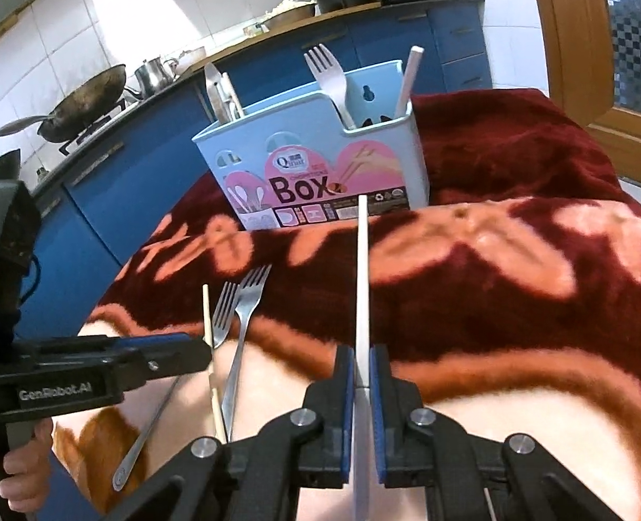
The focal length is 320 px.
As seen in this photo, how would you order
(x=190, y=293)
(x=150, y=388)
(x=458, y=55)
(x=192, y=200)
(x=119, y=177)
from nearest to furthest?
(x=150, y=388), (x=190, y=293), (x=192, y=200), (x=119, y=177), (x=458, y=55)

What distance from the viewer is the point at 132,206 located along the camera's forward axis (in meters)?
0.662

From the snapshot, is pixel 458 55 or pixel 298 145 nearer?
pixel 298 145

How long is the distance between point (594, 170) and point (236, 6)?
4.420ft

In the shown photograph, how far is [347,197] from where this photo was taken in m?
0.258

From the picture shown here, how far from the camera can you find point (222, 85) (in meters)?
0.285

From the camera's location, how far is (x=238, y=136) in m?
0.246

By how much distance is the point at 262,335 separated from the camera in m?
0.204

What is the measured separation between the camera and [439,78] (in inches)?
40.18

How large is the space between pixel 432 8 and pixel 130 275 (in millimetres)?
1243

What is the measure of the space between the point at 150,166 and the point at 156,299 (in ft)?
1.631

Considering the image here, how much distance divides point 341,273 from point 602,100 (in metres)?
1.405

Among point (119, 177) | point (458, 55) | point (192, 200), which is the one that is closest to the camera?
point (192, 200)

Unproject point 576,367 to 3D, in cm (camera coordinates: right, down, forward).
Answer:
(11.7, 4.9, 10.9)

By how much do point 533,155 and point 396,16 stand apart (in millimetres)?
913

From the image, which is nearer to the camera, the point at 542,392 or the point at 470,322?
the point at 542,392

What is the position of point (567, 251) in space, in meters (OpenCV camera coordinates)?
(0.149, -0.007, 0.155)

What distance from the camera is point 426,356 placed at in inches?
5.87

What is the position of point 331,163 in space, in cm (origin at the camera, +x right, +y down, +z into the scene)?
(0.8, -7.4, 24.0)

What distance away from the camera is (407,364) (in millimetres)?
150

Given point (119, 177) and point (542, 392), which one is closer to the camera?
point (542, 392)

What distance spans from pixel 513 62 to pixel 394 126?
1.394m

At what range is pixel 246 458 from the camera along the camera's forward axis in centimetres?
6.8
